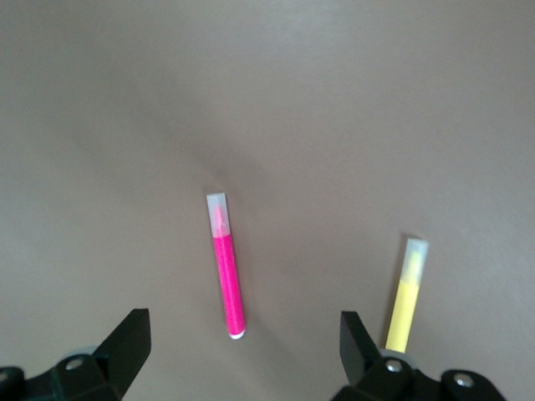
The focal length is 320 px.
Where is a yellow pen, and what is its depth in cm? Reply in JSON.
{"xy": [416, 246], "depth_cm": 25.9}
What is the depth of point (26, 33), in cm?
27.0
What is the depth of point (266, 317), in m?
0.29
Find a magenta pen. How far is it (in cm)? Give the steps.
Pixel: (218, 212)
Edge pixels: (215, 194), (238, 337)
Size in pixels = sqrt((238 - 215)^2 + (337 - 194)^2) = 145 px
Actual size: about 13.1 cm
Distance = focal length * actual size / size in pixels = 320 * 13.1 / 145 = 28.9 cm
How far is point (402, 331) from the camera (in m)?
0.28
